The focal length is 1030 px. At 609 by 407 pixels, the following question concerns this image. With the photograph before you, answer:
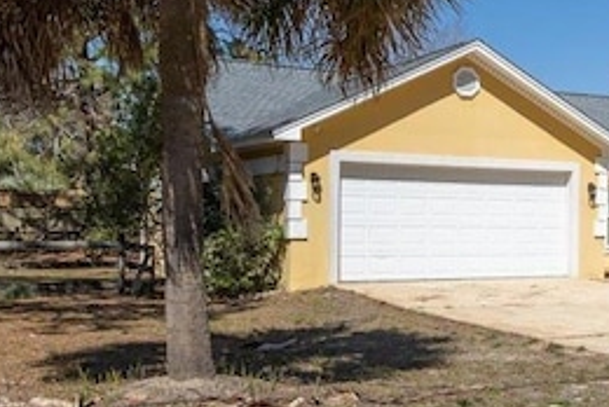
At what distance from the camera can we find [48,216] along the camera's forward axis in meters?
21.1

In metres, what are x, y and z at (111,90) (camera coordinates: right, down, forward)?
(-2.99, -1.79, 16.84)

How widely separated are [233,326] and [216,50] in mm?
5448

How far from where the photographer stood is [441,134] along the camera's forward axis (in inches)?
718

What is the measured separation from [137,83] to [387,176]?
14.9 ft

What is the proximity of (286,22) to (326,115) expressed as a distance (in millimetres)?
8275

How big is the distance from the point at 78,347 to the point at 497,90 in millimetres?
10159

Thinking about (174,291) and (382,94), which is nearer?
(174,291)

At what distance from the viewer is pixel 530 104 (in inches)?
750

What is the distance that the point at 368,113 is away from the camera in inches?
698

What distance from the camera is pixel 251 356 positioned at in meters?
10.4

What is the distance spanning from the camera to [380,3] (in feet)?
25.9

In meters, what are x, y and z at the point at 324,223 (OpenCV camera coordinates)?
(0.35, 0.33, 17.36)

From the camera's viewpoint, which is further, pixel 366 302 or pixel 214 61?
pixel 366 302

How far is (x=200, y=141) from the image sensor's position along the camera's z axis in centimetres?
811

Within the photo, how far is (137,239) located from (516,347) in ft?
27.4

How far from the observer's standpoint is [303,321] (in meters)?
13.6

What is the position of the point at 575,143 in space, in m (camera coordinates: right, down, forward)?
(5.18, -1.15, 19.37)

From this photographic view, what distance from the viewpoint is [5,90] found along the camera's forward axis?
27.0ft

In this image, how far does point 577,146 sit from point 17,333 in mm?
11124

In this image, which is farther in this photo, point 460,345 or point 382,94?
point 382,94

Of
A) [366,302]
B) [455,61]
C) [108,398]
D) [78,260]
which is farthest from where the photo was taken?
[78,260]

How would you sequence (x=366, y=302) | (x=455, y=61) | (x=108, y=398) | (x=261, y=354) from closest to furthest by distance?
(x=108, y=398) < (x=261, y=354) < (x=366, y=302) < (x=455, y=61)
